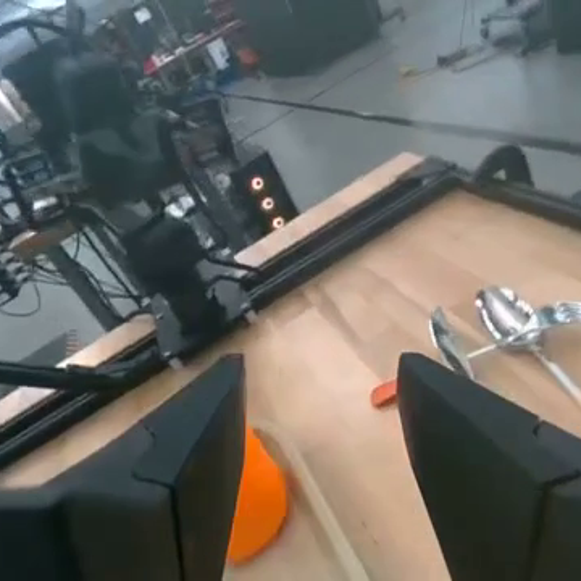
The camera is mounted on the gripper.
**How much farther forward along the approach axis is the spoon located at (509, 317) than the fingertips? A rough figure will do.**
around 11 inches

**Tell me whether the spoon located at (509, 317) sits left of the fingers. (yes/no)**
no

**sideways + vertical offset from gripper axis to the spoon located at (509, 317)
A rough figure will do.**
7 inches right / 5 inches down

